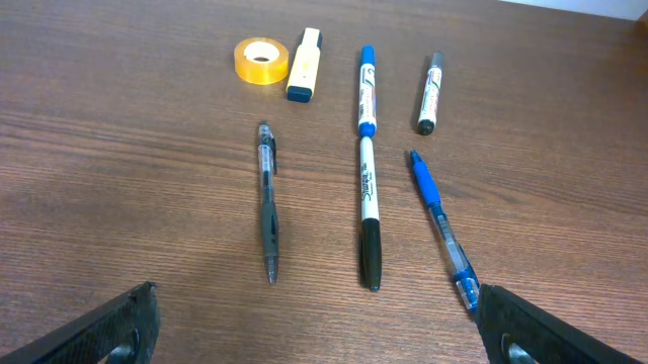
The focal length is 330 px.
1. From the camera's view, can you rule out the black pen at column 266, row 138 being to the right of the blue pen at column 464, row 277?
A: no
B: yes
B
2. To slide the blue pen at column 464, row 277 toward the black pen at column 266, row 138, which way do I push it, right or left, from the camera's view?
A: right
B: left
B
